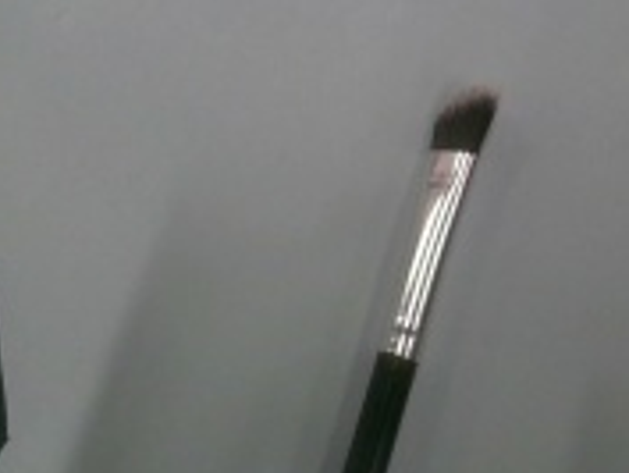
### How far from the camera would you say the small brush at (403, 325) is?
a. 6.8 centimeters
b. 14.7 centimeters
b.

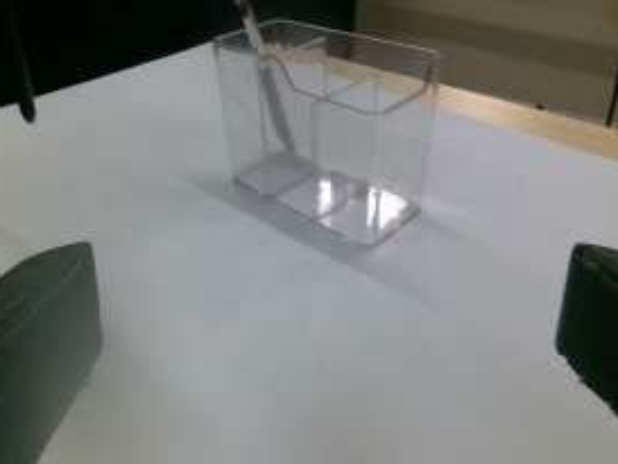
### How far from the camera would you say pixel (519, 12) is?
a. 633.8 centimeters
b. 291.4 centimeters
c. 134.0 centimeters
c.

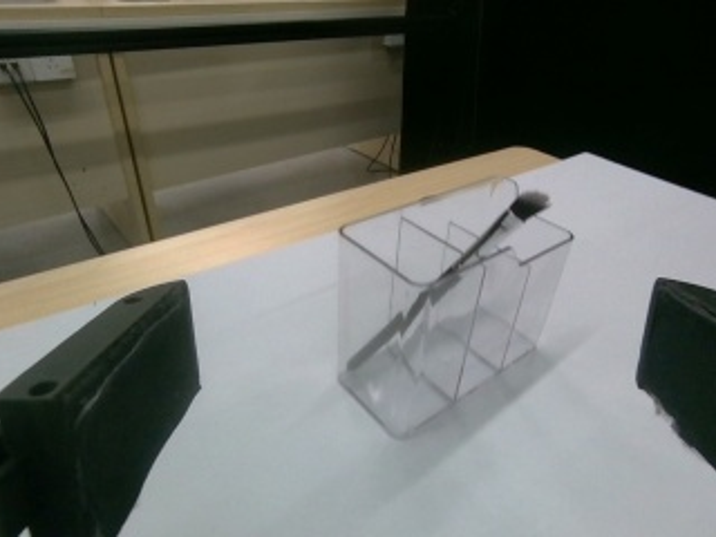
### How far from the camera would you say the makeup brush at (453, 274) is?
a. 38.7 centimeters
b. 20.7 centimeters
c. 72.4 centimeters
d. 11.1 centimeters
b.

